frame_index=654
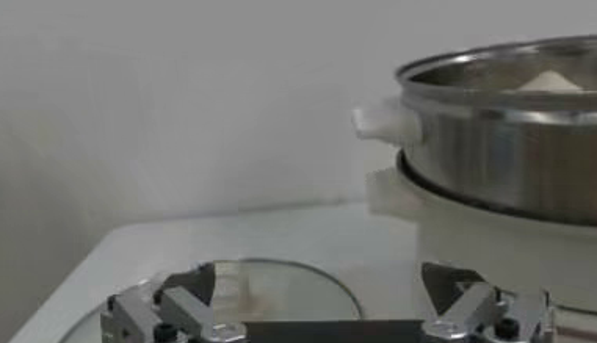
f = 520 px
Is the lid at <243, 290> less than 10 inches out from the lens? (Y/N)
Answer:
N
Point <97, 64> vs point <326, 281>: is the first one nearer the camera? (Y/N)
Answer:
N
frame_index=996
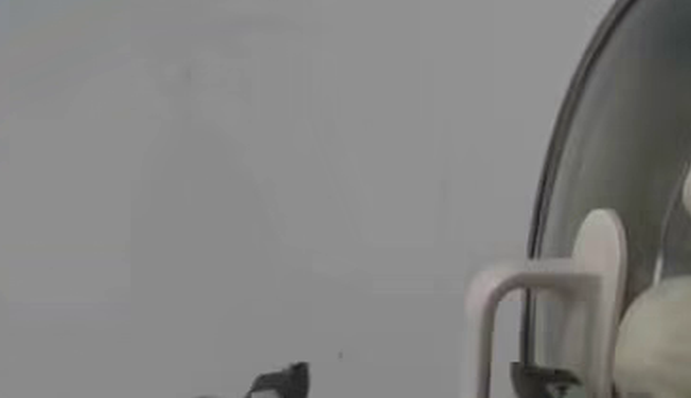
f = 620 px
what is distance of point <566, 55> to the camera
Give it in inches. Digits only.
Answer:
20.4
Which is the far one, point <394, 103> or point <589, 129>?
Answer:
point <394, 103>
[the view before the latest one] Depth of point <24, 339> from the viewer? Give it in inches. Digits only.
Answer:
19.9
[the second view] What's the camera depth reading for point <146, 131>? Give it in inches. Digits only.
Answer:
20.5
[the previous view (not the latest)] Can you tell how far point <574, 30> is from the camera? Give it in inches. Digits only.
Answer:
26.3
